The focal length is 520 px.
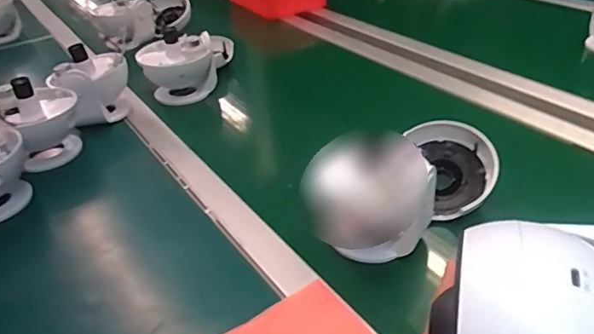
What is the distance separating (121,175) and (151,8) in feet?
1.977

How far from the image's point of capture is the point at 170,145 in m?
0.755

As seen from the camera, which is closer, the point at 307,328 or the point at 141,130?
the point at 307,328

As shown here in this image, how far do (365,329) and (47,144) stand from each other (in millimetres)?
534

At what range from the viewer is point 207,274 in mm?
641

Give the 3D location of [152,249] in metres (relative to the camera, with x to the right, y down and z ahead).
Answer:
(-0.180, 0.102, 0.654)

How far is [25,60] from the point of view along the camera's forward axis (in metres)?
1.153

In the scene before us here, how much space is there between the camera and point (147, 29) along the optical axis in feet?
3.692

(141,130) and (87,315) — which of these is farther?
(141,130)

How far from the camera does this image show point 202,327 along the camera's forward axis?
0.460m

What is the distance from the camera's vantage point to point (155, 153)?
2.450ft

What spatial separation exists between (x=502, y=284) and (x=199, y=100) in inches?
29.05

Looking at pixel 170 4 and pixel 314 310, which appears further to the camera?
pixel 170 4

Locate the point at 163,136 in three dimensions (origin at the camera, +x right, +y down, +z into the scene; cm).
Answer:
(-19.6, -4.4, 77.1)

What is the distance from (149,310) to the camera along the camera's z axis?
49.1 centimetres

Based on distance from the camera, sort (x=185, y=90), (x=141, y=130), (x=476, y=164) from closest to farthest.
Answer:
(x=476, y=164) → (x=141, y=130) → (x=185, y=90)

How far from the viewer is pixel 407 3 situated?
1897 millimetres

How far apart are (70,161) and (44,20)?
1017 millimetres

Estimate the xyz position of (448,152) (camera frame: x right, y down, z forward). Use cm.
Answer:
(17.7, -1.7, 60.3)

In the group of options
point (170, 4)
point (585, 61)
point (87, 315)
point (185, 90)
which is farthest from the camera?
point (170, 4)

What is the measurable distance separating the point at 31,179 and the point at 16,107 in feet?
0.319

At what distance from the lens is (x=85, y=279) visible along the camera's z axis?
53.3cm
